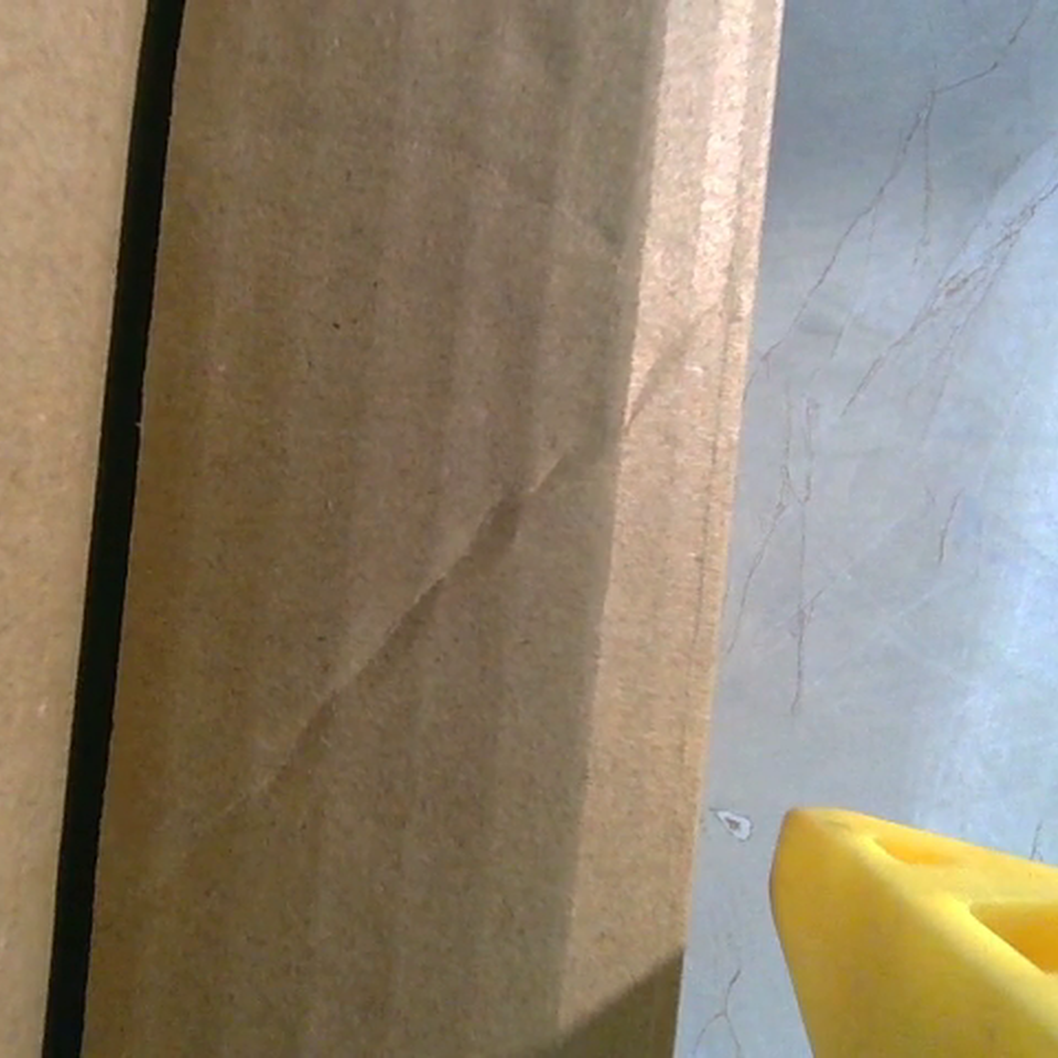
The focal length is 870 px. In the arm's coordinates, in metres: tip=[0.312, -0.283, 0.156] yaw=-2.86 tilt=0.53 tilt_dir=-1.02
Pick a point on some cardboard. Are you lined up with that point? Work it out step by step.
Cardboard: pixel (402, 552)
Where the gripper would land: (440, 859)
Gap right in the image ≈ 0.000 m
Gap up in the image ≈ 0.033 m
Image right, in the arm's axes = (cos(yaw), sin(yaw)) = (cos(-2.86), sin(-2.86)) = (-0.961, -0.278)
Image up, in the arm's axes = (-sin(yaw), cos(yaw)) = (0.278, -0.961)
Move = gap right · image right + gap up · image up = 0.000 · (-0.961, -0.278) + 0.033 · (0.278, -0.961) = (0.009, -0.032) m
New position = tip + move = (0.312, -0.283) + (0.009, -0.032) = (0.321, -0.315) m
Length of the move = √(0.009² + (-0.032)²) = 0.033 m
Lined up (within 0.02 m)? 0.033 ≥ 0.02, so no
